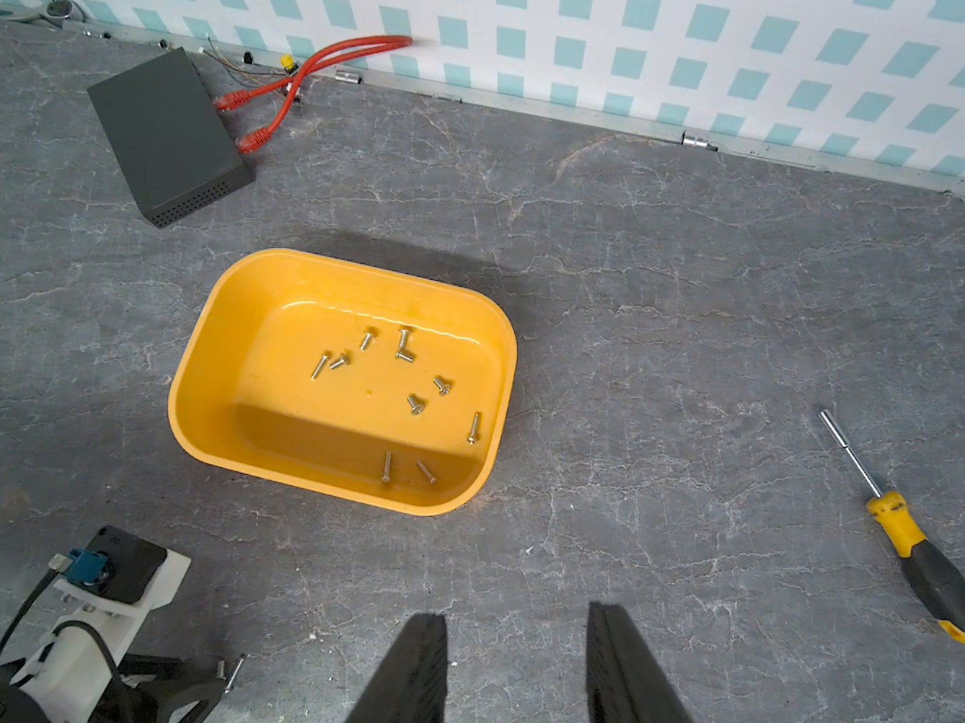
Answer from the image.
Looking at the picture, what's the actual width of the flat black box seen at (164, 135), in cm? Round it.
Close to 10 cm.
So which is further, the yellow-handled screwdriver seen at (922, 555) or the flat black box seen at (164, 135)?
The flat black box is further.
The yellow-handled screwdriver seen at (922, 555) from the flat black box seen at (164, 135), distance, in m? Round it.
The distance is about 0.74 m.
